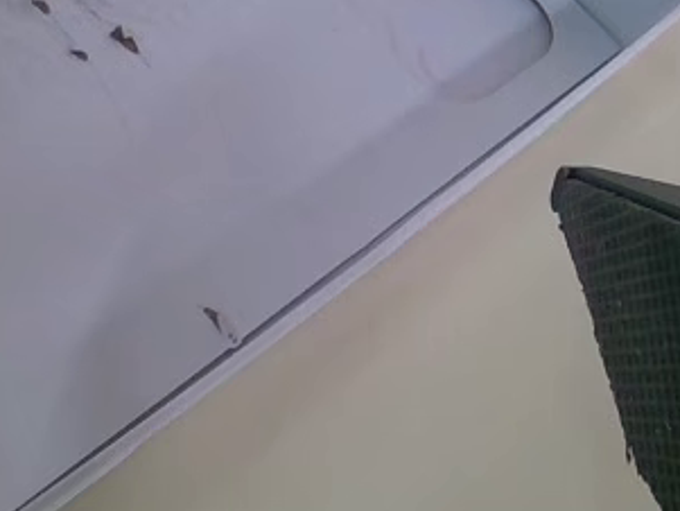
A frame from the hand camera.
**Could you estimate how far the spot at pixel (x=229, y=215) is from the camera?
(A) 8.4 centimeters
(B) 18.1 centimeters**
B

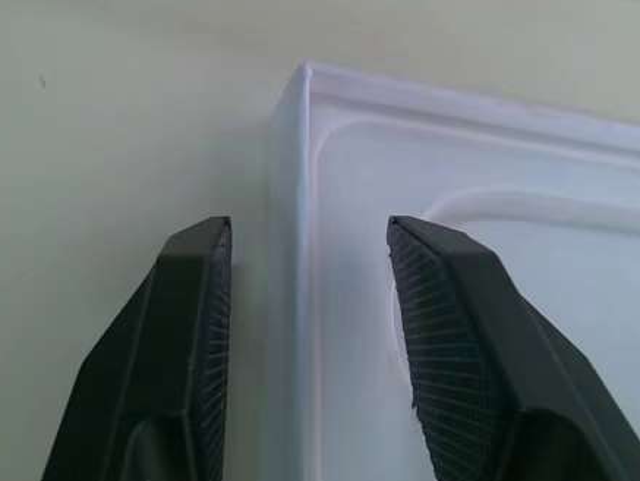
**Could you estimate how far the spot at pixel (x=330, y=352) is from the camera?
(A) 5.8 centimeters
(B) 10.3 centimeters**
B

